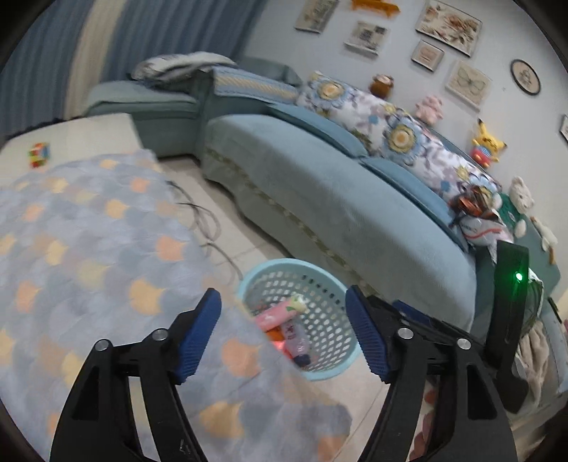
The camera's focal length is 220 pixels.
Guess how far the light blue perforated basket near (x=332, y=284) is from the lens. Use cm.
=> 48.8 centimeters.
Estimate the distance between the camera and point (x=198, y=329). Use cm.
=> 8.4 centimeters.
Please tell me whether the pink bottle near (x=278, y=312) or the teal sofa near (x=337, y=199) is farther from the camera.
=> The teal sofa.
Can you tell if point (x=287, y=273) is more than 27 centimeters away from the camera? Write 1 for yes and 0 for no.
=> 1
